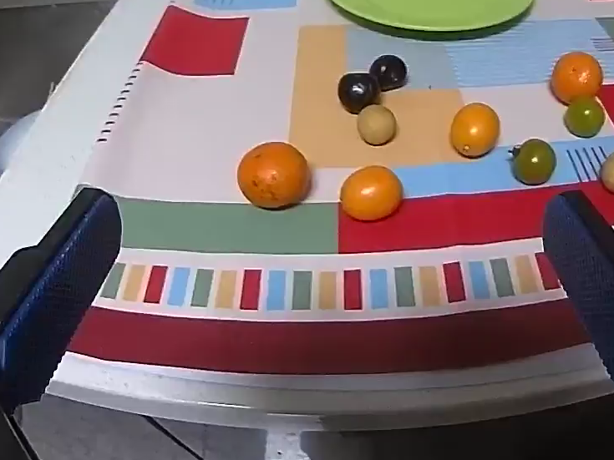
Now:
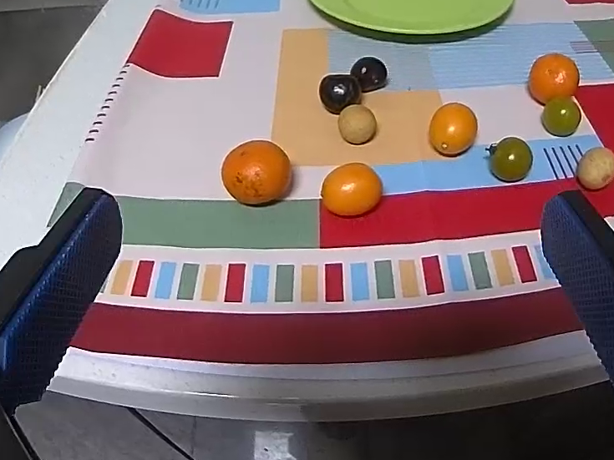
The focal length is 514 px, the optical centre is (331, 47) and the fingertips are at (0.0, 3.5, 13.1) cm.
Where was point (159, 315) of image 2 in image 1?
[172, 323]
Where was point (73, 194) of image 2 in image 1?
[77, 194]
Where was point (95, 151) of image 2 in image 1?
[107, 152]
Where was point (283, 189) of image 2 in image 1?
[301, 192]
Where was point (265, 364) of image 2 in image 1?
[278, 374]
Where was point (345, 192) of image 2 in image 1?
[365, 196]
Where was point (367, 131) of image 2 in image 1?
[387, 132]
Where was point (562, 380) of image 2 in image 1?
[580, 390]
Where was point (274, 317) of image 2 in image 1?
[290, 325]
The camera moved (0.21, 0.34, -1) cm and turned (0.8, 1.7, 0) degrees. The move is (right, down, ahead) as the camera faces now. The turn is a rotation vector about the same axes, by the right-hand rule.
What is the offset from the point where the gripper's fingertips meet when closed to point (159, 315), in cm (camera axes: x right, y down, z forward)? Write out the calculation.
Match in image 1: (172, 323)
Lens distortion: significant, but it mostly cancels in the depth
Without the rotation = (172, 323) rotated by (-0.8, -1.7, 0) degrees = (154, 335)
Disparity in y = 335 − 315 = 20 px
Pixels from centre = 335 − 47 = 288 px
Depth = (focal length × move down − pixels from centre × move ahead) ÷ disparity = (514 × 0.34 − 288 × (-1)) ÷ 20 = (174.76 − (-288)) ÷ 20 = 462.76 ÷ 20 = 23.1 cm
Right of the camera ≈ -9.0 cm
Down from the camera ≈ 14.0 cm
Offset = (right, down, depth) − fingertips = (-9.0, 14.0, 23.1) − (0.0, 3.5, 13.1) = (-9.0, 10.5, 10.0) cm
Between the fingers? no
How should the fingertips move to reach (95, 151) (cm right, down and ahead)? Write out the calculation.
Match in image 1: (107, 152)
Lens distortion: too large to triangulate
Estimated depth ≈ 32.7 cm
Right of the camera ≈ -16.5 cm
Down from the camera ≈ 7.3 cm
Offset = (right, down, depth) − fingertips = (-16.5, 7.3, 32.7) − (0.0, 3.5, 13.1) = (-16.5, 3.8, 19.6) cm
Between the fingers? no
